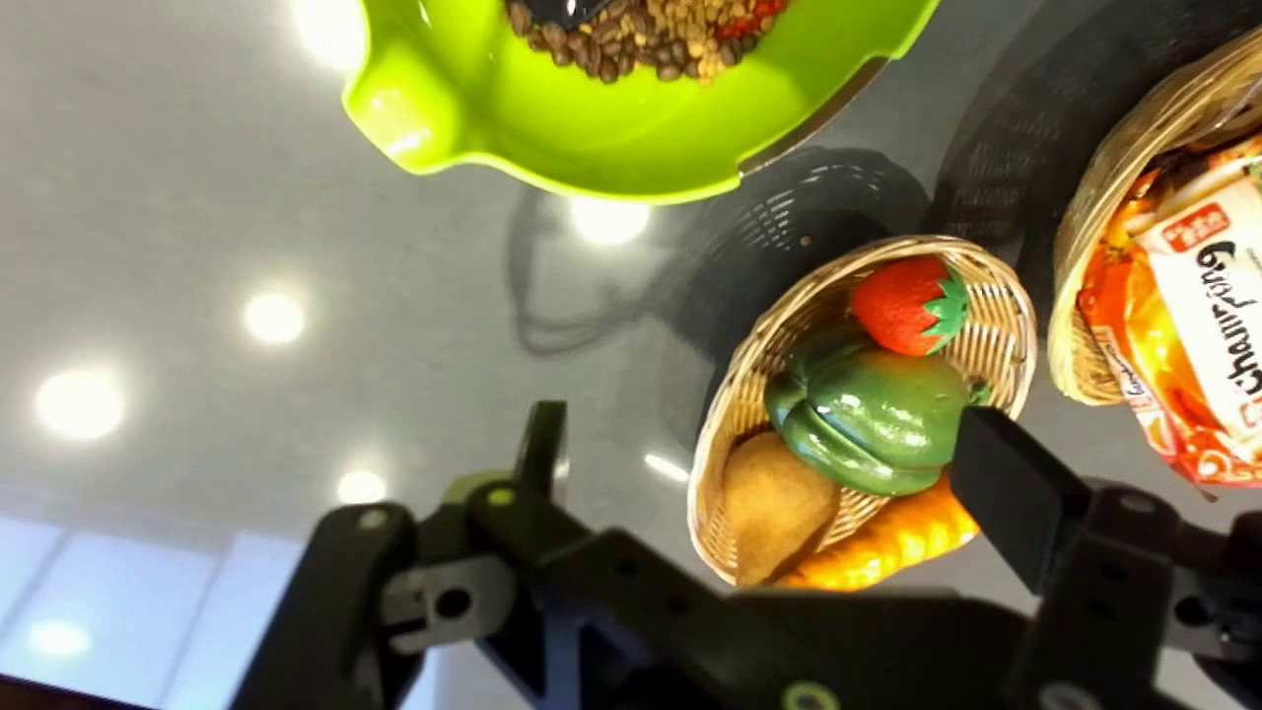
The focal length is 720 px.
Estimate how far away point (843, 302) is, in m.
0.371
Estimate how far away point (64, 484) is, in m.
0.387
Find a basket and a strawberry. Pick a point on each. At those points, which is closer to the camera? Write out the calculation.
Basket: pixel (712, 434), depth ≈ 35.5 cm
Strawberry: pixel (903, 305), depth ≈ 32.1 cm
Depths: 32.1 < 35.5
Closer to the camera: strawberry
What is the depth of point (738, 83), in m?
0.288
